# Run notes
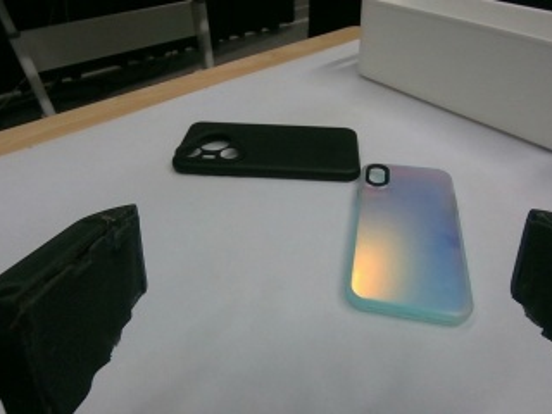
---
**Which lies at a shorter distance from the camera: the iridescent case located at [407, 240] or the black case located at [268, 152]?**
Pretty sure it's the iridescent case.

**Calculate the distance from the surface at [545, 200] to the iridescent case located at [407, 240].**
They're about 14.0 cm apart.

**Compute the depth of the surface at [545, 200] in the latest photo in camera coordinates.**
Roughly 29.5 cm.

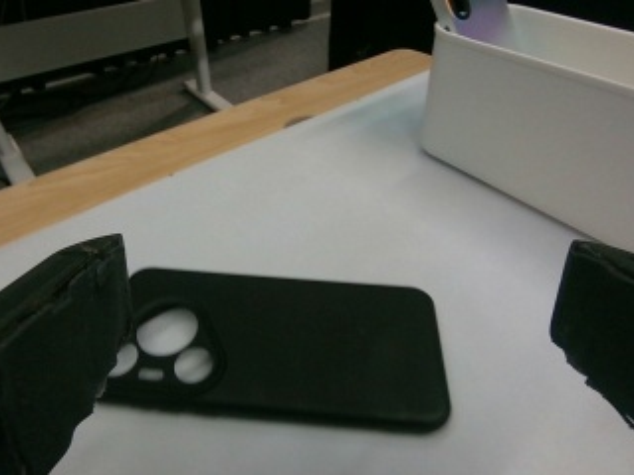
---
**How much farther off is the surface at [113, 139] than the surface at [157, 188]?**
Close to 121.9 cm.

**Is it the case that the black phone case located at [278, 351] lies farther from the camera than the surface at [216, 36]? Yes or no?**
no

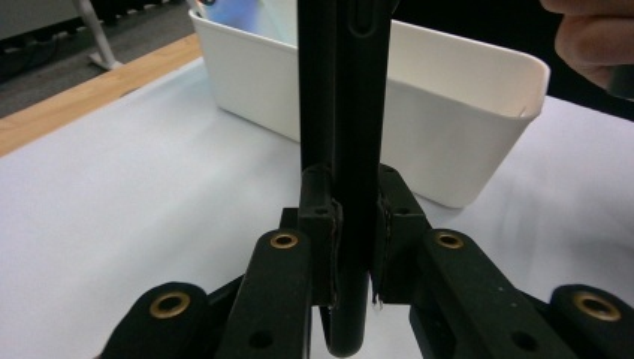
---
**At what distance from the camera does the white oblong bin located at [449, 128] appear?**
The camera is 20.6 cm from the white oblong bin located at [449, 128].

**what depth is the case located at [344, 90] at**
7.3 cm or so.

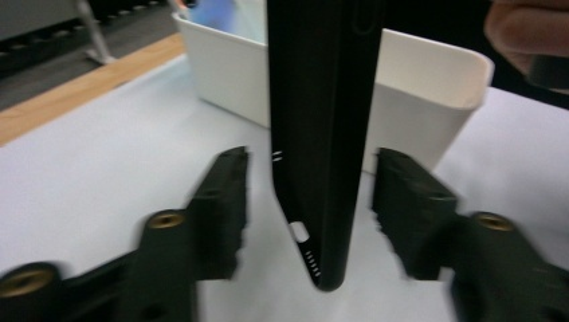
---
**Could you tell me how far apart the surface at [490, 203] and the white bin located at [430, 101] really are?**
Best guess: 13.2 cm.

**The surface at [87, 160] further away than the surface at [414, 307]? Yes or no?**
yes

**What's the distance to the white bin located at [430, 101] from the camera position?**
It's roughly 19.0 cm from the lens.

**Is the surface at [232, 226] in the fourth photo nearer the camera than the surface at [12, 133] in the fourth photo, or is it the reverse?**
The nearer one is the surface at [232, 226] in the fourth photo.

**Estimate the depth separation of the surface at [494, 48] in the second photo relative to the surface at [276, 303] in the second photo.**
The surface at [494, 48] in the second photo is 4.3 cm farther back.

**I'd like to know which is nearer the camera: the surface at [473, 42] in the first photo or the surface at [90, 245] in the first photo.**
It looks like the surface at [90, 245] in the first photo is nearer.

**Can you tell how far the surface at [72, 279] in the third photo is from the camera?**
20.6 cm, roughly.

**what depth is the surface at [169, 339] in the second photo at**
20.2 cm, roughly.

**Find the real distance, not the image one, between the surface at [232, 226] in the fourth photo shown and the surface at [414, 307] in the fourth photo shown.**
It's about 17.1 cm.

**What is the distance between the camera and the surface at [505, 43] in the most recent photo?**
Roughly 11.2 cm.

